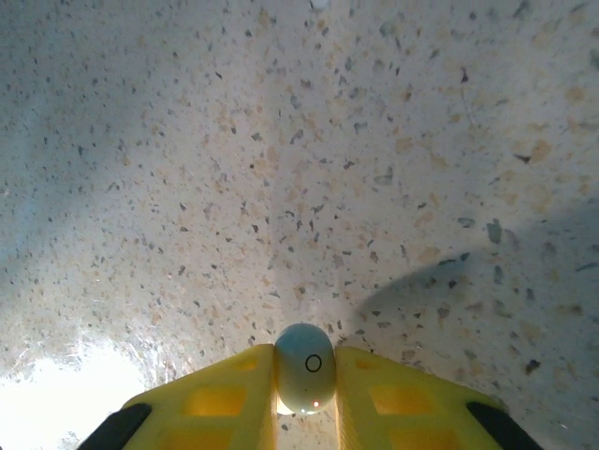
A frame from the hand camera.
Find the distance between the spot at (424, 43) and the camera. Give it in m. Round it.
0.08 meters
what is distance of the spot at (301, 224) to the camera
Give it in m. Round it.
0.10 meters
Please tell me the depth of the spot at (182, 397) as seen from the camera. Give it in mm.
66 millimeters
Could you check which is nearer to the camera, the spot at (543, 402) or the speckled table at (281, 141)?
the spot at (543, 402)
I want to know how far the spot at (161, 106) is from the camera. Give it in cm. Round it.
13 centimeters
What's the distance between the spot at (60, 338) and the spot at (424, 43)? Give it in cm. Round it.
19 centimeters
